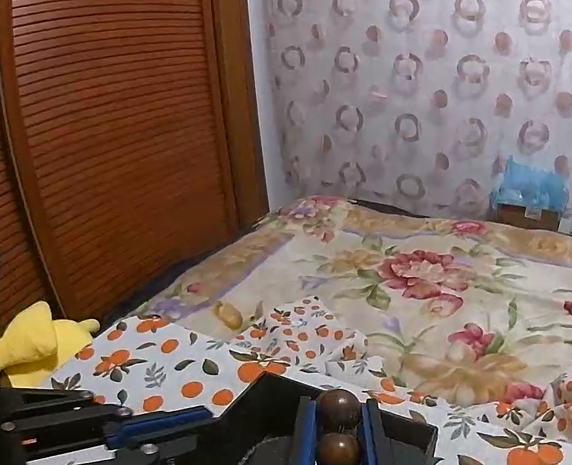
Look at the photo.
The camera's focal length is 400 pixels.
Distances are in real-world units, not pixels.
### What distance separates the spot at (456, 329) from the spot at (481, 268)?
About 32.2 centimeters.

### Using depth, how far is the spot at (476, 223) from the spot at (20, 197)?
About 134.6 centimeters.

### For this image, determine the depth of the spot at (481, 268).
About 101.7 centimeters.

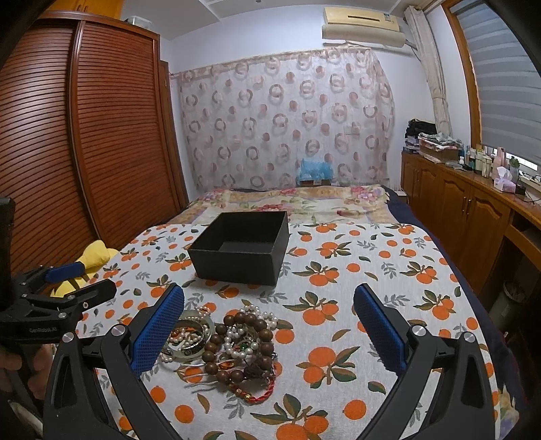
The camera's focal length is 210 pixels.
### What distance separates the spot at (376, 254) from the spot at (226, 273)?
About 23.9 centimeters.

### Using depth, how far is the spot at (242, 322) from the spot at (312, 325)?
About 7.9 centimeters.

### For this image, determine the depth of the spot at (226, 273).
About 28.9 centimeters.

